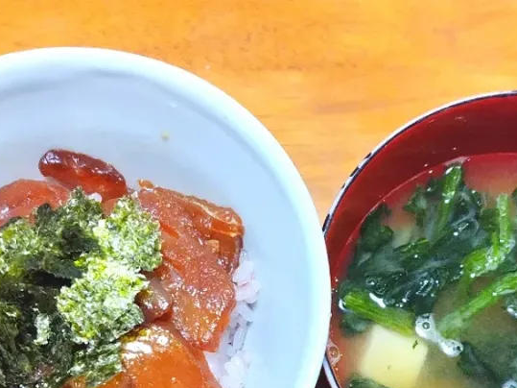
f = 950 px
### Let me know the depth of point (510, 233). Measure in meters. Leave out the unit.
0.284

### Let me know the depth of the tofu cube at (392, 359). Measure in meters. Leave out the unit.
0.272

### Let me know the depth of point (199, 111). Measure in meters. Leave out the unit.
0.240

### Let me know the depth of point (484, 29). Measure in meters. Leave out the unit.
0.316

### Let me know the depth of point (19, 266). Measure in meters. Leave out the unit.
0.232

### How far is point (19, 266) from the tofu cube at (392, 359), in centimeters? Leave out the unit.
10.6

